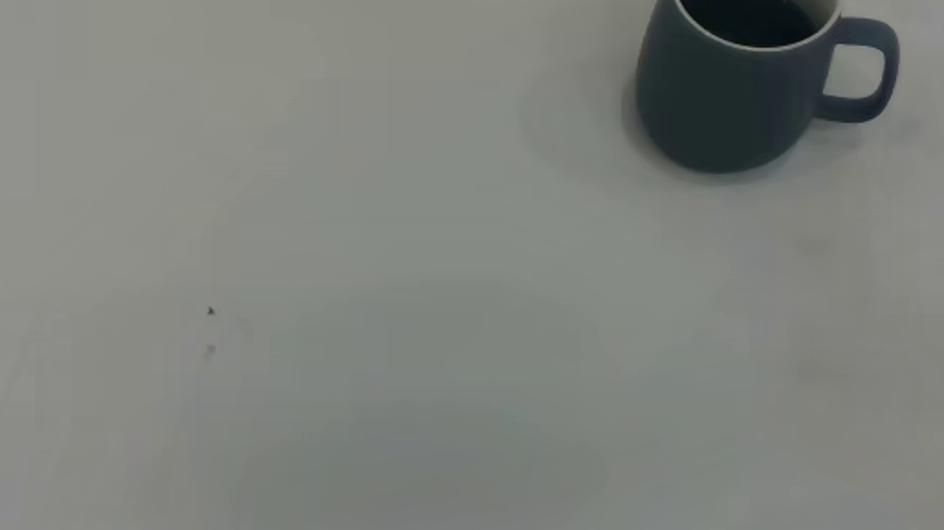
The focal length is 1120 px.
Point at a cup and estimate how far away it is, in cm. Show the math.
Location: (732, 90)
Endpoints: (636, 67), (899, 67)
Span in pixels = 899 - 636 = 263 px
True span ~ 13.3 cm
Distance = focal length * true span / span in pixels = 1120 * 13.3 / 263 = 56.6 cm
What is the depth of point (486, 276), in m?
0.56
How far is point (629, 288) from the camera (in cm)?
55.5
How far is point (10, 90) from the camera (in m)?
0.59
